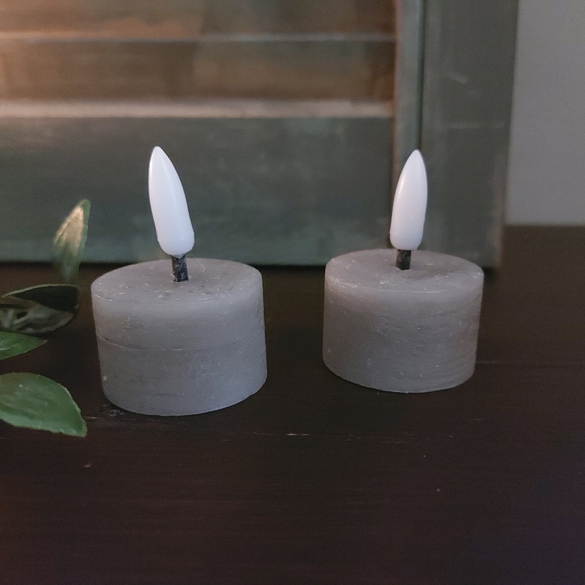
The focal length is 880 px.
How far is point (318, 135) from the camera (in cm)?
29.7
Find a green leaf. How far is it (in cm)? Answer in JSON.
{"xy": [71, 241], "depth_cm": 22.7}
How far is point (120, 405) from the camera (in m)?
0.206
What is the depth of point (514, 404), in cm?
20.6
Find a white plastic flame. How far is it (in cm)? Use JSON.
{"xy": [169, 206], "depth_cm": 20.0}
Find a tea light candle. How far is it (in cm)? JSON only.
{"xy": [179, 319], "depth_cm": 19.7}
